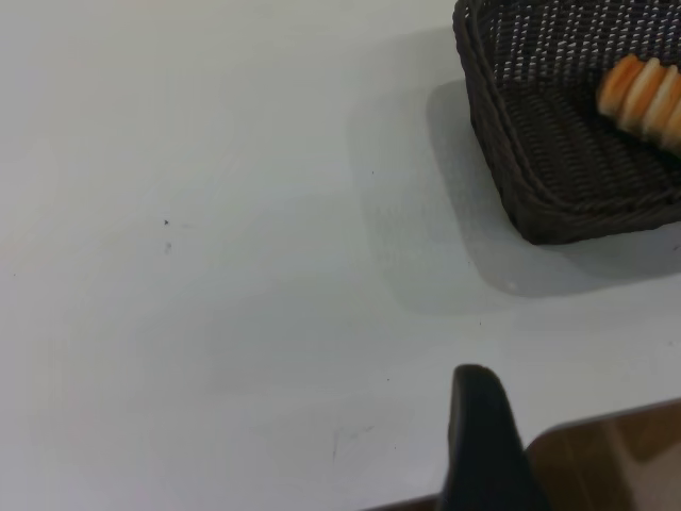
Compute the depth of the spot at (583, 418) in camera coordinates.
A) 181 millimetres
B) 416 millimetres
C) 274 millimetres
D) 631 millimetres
B)
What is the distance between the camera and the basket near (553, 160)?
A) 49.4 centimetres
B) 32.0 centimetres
A)
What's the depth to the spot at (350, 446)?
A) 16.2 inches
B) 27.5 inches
A)
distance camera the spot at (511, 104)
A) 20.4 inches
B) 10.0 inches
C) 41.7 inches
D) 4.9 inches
A)
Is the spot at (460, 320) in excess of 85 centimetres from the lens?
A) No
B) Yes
A)
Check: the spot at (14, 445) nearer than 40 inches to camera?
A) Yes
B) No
A)
